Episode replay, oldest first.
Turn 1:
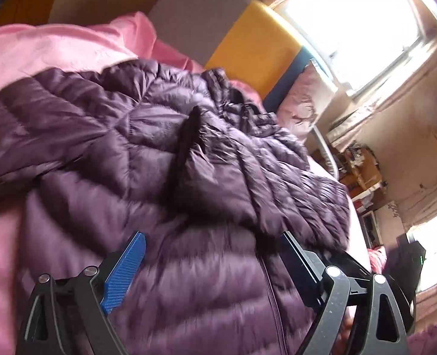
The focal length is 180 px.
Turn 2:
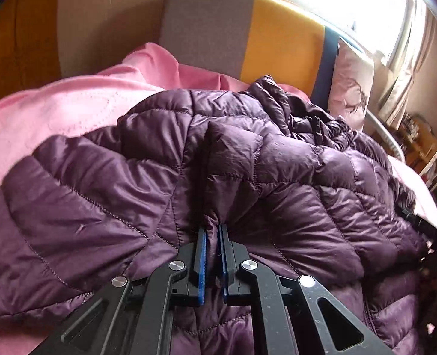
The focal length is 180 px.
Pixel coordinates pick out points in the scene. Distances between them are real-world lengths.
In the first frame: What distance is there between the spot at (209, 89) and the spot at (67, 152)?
about 23.0 centimetres
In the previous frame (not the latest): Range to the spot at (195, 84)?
about 24.9 centimetres
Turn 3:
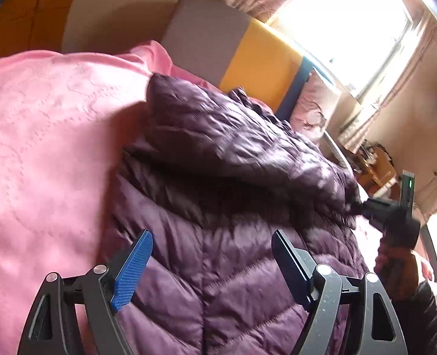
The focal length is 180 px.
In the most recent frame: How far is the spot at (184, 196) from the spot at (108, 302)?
about 12.4 centimetres
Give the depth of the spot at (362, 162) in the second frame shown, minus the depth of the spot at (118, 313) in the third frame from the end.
10.5 centimetres
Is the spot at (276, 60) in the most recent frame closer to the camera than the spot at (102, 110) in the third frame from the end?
nope
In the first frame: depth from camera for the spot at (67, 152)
about 10.3 centimetres
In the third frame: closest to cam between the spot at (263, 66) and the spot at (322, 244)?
the spot at (322, 244)
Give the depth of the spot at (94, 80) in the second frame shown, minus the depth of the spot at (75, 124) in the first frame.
15.0 centimetres
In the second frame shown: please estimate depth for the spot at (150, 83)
about 53.7 centimetres
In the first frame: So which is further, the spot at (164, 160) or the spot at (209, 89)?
the spot at (209, 89)
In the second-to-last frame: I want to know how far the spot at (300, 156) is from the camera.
about 14.3 centimetres
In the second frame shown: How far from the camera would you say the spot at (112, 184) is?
about 10.2 centimetres
